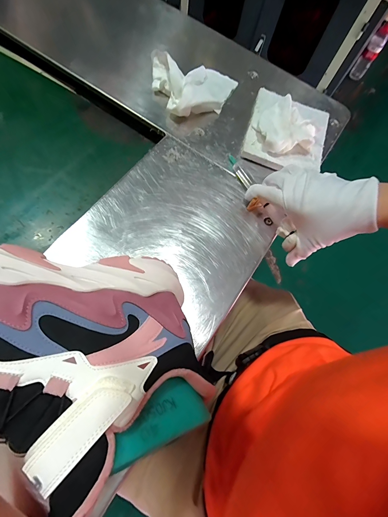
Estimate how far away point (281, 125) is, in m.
0.40
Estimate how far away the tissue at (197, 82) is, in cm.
44.2
